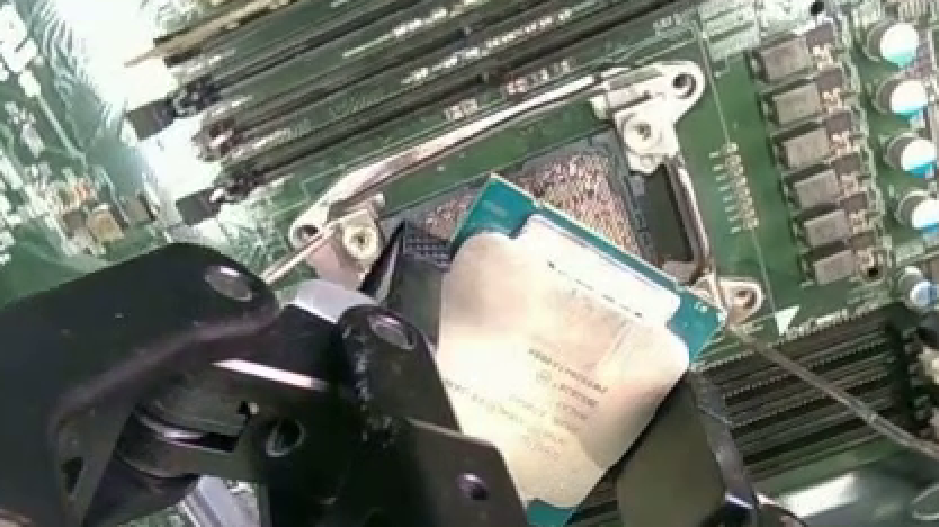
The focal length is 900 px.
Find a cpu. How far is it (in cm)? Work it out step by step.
Location: (566, 365)
Endpoints: (444, 272), (643, 430)
Size in pixels = sqrt((643 - 444)^2 + (430 - 272)^2) = 254 px
True size: about 4.4 cm
Depth = focal length * true size / size in pixels = 900 * 4.4 / 254 = 15.6 cm
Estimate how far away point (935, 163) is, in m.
0.211
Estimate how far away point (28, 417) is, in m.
0.074
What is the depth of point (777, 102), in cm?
19.7
